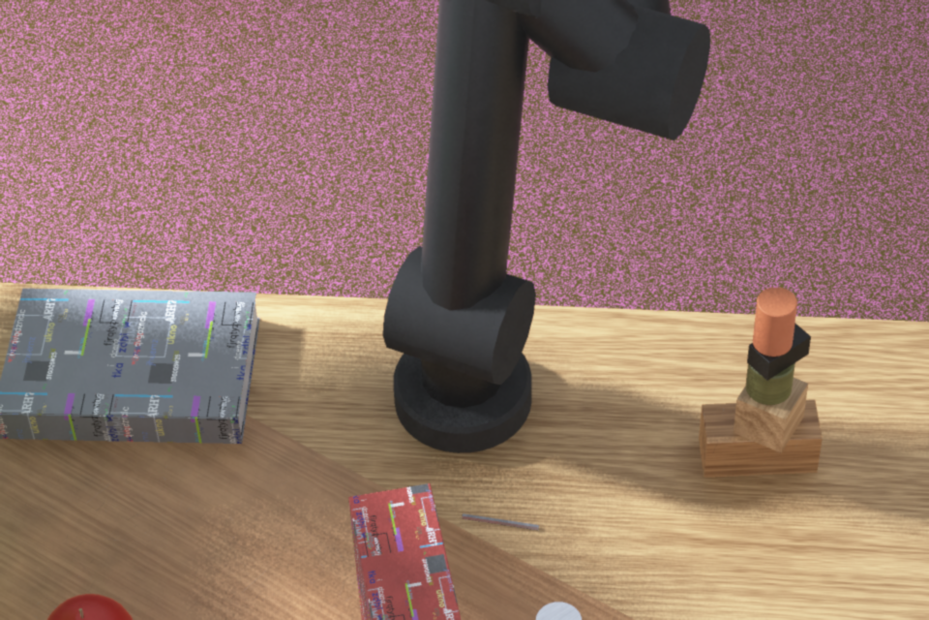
What's the camera's distance to the book seen at x=129, y=366?
=> 1.94 metres
Compute the real length of the cylinder seen at x=774, y=321.
=> 0.06 metres
Can the hand, opened 0.06 metres, get around the cylinder seen at x=774, y=321? (Y/N)
=> Y
